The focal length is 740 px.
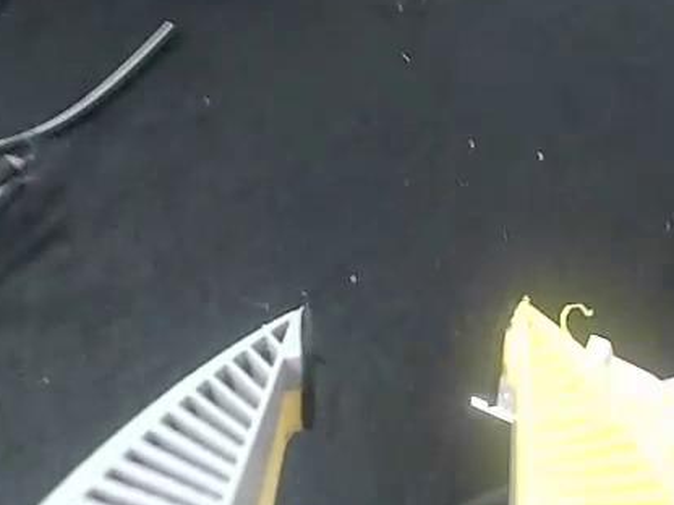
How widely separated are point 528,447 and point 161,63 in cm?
23.5

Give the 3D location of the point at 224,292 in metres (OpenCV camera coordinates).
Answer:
(-0.034, 0.012, 0.227)

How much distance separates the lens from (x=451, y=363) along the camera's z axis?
0.21 meters

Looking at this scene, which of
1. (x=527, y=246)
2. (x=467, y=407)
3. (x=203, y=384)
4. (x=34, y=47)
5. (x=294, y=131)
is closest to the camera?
(x=203, y=384)

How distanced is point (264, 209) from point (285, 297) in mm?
34

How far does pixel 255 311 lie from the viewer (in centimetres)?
22.3

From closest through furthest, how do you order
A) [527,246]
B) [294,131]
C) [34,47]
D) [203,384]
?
[203,384] → [527,246] → [294,131] → [34,47]

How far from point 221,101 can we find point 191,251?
2.61 inches

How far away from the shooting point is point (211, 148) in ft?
0.85

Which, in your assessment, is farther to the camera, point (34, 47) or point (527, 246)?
point (34, 47)

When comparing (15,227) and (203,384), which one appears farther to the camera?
(15,227)

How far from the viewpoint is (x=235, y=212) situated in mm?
243

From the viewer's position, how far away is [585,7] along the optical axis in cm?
28.7

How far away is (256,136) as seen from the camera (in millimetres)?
261

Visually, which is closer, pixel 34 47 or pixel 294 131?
pixel 294 131

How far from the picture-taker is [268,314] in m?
0.22

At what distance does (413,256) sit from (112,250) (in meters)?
0.10

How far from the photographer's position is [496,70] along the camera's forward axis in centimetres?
27.1

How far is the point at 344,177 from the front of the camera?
248mm

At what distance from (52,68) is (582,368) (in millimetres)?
248

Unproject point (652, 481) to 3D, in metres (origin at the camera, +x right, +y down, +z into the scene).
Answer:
(0.036, 0.026, 0.083)

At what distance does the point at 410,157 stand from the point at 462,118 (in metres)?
0.03

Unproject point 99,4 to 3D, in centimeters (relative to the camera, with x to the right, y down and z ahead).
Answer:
(-9.7, -10.2, 30.8)
